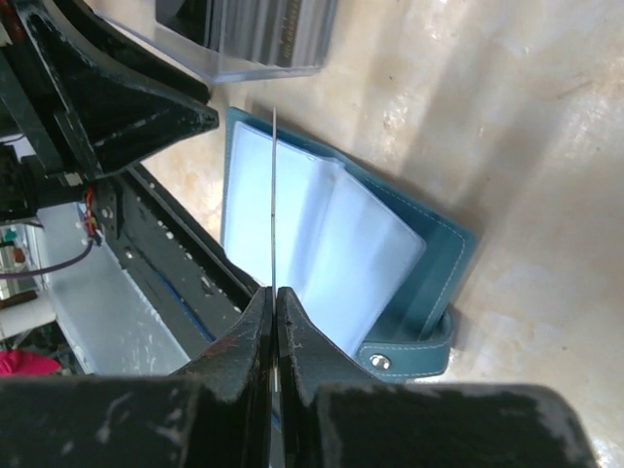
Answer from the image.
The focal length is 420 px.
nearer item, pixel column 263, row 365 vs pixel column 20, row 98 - Pixel column 263, row 365
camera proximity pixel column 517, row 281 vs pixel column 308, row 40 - Pixel column 517, row 281
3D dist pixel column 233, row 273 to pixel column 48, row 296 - 31.4 inches
